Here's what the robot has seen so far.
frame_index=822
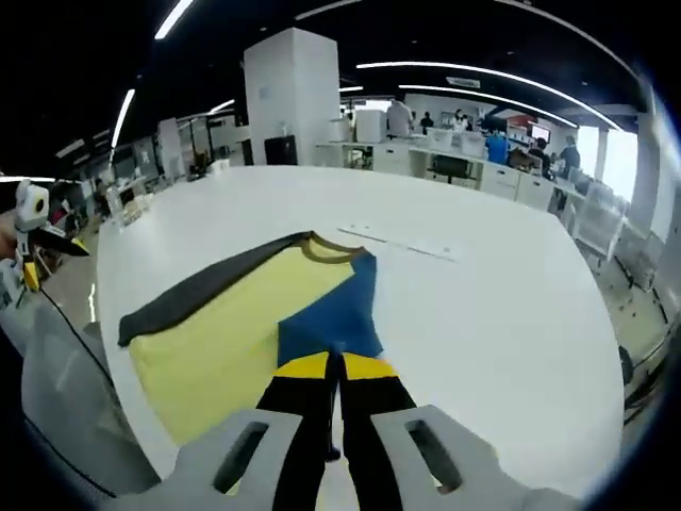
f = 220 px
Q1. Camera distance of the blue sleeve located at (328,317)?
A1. 0.302 m

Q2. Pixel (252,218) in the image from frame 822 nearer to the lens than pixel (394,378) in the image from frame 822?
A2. no

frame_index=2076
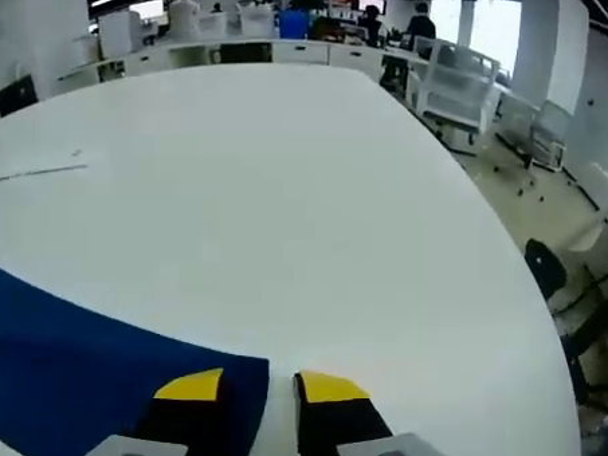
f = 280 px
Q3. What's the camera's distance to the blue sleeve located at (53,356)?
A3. 0.098 m

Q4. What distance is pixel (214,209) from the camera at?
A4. 0.206 m

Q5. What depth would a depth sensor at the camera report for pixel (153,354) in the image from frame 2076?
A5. 0.114 m

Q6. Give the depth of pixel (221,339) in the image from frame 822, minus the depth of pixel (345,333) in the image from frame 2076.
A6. 0.134 m

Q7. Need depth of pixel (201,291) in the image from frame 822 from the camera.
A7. 0.353 m

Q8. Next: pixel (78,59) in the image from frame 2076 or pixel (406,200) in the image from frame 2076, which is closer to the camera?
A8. pixel (406,200) in the image from frame 2076

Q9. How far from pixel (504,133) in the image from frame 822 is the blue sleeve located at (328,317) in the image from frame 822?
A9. 6.305 m

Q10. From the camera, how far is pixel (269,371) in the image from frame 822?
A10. 0.236 m

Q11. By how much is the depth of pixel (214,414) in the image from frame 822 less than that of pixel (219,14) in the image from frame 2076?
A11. 1.392 m

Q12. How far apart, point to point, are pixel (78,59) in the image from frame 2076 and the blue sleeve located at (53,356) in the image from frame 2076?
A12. 2.710 m

